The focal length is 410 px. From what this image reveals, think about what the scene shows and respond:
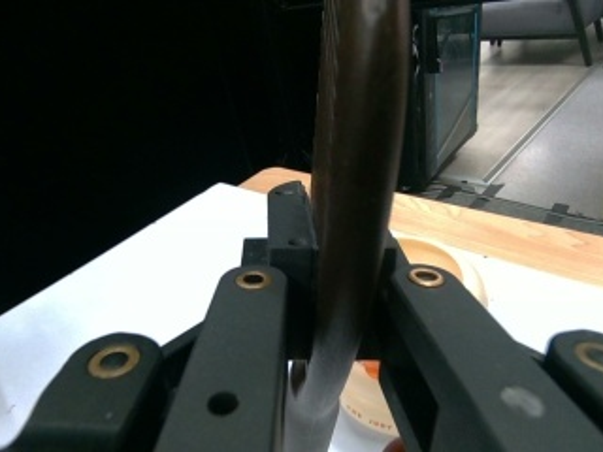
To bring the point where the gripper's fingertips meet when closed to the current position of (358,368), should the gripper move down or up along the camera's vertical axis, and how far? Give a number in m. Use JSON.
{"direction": "down", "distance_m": 0.076}

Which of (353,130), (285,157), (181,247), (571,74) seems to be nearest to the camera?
(353,130)

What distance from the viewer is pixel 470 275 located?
23.7 cm

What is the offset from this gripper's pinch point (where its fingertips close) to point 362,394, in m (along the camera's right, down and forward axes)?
(0.032, 0.095, 0.136)

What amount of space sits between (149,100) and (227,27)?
0.36 meters

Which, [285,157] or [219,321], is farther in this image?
[285,157]

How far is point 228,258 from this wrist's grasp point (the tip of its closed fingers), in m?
0.36

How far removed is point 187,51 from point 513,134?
5.493 feet

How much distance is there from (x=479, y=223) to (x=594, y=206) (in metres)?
1.37

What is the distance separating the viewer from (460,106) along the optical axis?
1.82 metres

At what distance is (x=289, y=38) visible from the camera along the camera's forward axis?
1.32m

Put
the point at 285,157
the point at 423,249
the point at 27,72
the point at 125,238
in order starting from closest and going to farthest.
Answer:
the point at 423,249 < the point at 27,72 < the point at 125,238 < the point at 285,157

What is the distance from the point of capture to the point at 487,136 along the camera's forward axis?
7.022 feet

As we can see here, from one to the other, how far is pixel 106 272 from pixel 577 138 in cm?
217.4

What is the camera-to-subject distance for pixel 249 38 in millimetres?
1345

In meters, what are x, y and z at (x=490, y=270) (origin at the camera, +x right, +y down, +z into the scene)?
(0.170, 0.040, 0.374)

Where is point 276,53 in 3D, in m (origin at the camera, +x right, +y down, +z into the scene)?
(-0.082, -0.555, 1.311)

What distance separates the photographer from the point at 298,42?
4.363 ft

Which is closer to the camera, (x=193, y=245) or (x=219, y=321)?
(x=219, y=321)

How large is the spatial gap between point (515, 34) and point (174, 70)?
8.383 feet

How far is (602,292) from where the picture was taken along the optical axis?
33.2cm

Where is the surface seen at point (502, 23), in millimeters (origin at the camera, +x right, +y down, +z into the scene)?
(1330, -1345, 2750)

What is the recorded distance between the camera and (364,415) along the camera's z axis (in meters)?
0.26

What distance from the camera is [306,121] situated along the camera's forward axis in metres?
1.50

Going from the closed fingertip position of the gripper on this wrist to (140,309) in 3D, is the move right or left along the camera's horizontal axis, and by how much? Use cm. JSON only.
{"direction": "left", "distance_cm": 17.0}

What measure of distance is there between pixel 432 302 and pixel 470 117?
214.1 cm

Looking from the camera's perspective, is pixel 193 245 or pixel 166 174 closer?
pixel 193 245
